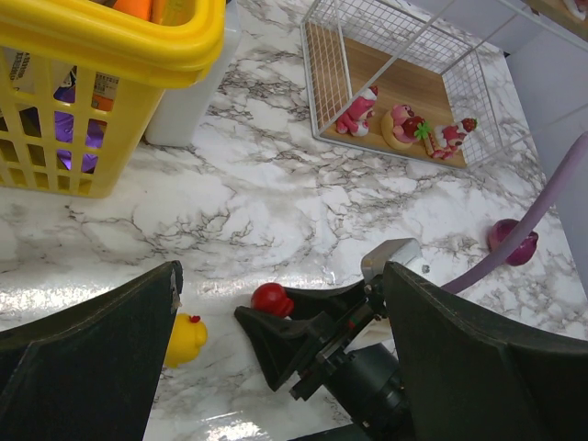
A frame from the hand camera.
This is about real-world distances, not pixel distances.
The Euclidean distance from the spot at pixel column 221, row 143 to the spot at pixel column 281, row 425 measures 0.298 m.
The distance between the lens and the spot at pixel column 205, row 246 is 0.358 m.
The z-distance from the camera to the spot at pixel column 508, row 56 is 0.902 m.
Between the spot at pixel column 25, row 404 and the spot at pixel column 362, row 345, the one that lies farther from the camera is the spot at pixel column 362, row 345.
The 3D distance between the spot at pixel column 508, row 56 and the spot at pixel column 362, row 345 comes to 0.965 m.
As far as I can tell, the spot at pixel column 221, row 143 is 0.404 m from the camera.
